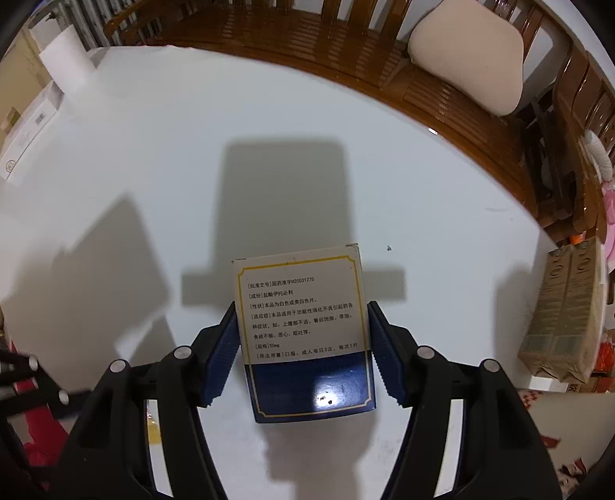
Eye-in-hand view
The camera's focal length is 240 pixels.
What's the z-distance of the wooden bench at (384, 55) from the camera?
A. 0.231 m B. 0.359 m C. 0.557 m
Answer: C
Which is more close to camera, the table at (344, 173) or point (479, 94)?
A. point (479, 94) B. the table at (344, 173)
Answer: B
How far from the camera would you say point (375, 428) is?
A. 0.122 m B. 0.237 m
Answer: A
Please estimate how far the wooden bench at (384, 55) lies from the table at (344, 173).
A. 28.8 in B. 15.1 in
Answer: A
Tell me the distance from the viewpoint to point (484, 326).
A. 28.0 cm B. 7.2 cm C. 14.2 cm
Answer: C
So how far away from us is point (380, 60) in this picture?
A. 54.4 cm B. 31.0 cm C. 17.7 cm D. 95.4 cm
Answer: A
